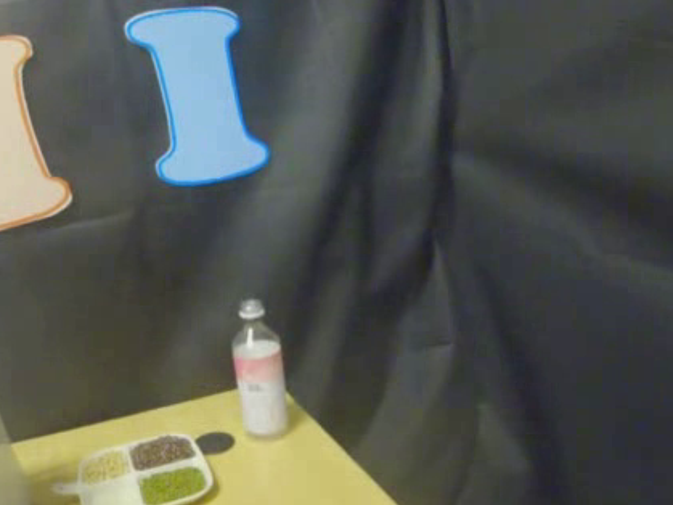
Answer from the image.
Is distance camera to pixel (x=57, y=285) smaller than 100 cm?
Yes
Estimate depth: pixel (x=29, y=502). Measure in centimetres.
Approx. 43.8 cm
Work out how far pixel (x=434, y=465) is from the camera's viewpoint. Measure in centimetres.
Approx. 86.4 cm
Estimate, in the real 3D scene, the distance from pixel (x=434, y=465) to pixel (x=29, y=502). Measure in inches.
Approx. 27.5 in
